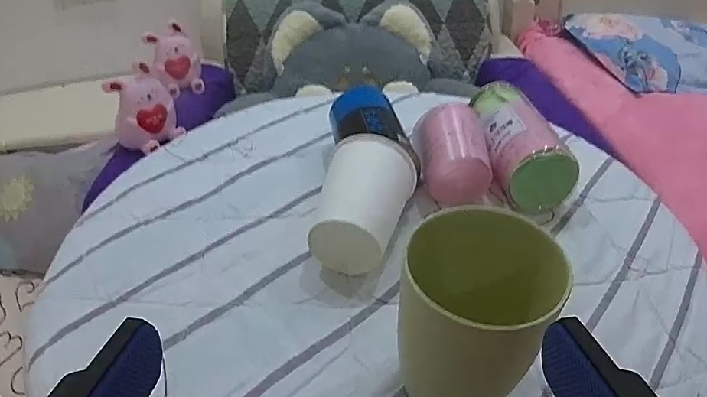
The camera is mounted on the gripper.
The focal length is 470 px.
[request] Suppose two copies of the green cup @ (483, 276) slid sideways at the same speed in opposite directions. Which way, right or left, is the one that exits the photo last going?
[reply] left
[request] Which way would a fan aimed from the white paper cup @ (373, 176) at the green cup @ (483, 276) push the air, left or right as seen by the camera?
[reply] right
